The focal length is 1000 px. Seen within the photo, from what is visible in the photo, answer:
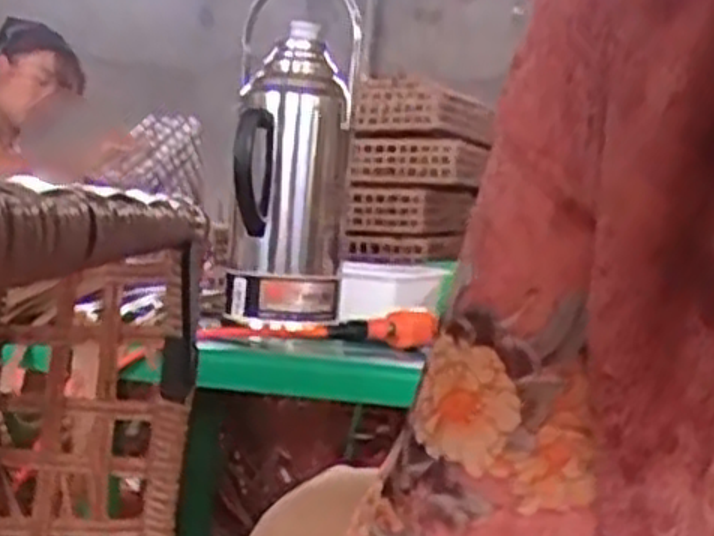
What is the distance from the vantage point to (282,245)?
1.311 m

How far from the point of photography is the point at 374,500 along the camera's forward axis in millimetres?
314

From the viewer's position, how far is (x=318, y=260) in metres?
1.333

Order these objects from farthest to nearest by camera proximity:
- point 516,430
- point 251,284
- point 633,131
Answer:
1. point 251,284
2. point 516,430
3. point 633,131

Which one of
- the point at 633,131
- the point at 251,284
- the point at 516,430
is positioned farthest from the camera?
the point at 251,284

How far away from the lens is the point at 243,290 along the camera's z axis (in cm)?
127.7

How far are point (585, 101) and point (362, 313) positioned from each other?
1115 millimetres

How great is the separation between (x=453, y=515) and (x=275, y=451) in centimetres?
149.0

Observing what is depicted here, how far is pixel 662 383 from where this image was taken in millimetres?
243

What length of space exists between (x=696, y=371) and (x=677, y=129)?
5.9cm

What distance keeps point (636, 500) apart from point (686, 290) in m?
0.057

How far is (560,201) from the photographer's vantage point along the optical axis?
0.864ft

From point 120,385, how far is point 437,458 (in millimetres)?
373

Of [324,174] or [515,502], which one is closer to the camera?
[515,502]

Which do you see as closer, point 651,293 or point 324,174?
point 651,293

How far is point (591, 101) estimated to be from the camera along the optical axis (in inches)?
9.76

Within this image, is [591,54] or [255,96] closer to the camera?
[591,54]

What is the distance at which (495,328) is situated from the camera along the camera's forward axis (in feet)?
0.907

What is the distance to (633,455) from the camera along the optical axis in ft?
0.814

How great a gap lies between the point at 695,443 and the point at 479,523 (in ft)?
0.214

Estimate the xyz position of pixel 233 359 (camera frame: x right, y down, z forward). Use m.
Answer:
(-0.133, 0.098, 1.075)

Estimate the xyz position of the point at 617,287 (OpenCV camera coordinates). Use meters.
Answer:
(0.060, 0.005, 0.232)

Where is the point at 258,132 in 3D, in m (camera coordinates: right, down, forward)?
(-0.126, -0.172, 1.286)
